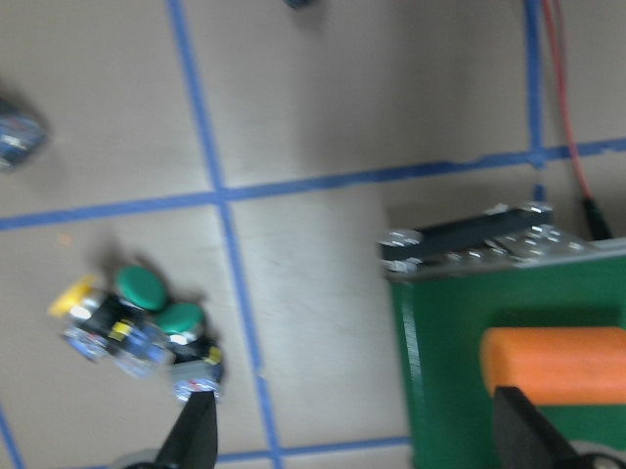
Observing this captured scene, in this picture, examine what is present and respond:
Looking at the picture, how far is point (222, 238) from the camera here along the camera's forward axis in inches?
13.95

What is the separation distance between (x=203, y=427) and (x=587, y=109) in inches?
13.06

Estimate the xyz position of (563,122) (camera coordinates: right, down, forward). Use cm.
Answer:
(17.9, -8.2, 32.6)

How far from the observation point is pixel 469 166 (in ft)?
1.101

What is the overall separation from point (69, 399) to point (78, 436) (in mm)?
37

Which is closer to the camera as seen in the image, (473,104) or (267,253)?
(473,104)

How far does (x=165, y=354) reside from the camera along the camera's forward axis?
0.372m

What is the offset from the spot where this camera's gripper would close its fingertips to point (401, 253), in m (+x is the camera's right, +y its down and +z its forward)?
(0.046, -0.046, 0.146)

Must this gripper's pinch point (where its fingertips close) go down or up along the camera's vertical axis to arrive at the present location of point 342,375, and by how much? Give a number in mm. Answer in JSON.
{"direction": "down", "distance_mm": 59}

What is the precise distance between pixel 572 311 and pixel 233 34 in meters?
0.296

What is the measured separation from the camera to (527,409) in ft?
0.413

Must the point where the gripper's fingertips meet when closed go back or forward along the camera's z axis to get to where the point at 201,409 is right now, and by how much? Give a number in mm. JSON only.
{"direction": "back", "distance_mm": 28}

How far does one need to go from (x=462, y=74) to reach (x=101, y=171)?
276mm

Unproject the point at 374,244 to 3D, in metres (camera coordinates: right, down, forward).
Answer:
(0.045, 0.007, 0.351)

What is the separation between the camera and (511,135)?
32.9 cm

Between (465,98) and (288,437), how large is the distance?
0.310m

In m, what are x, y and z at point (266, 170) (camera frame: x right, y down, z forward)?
(-0.037, -0.050, 0.341)

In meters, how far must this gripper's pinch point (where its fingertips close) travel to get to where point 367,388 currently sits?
0.232

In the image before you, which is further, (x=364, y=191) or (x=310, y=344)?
(x=310, y=344)

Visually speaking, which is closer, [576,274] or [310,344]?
[576,274]

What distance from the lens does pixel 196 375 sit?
1.207ft

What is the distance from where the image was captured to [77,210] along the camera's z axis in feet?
1.157

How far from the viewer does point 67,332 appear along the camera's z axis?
36.0 centimetres

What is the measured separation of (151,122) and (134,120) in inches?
0.49

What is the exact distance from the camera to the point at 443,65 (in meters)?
0.319
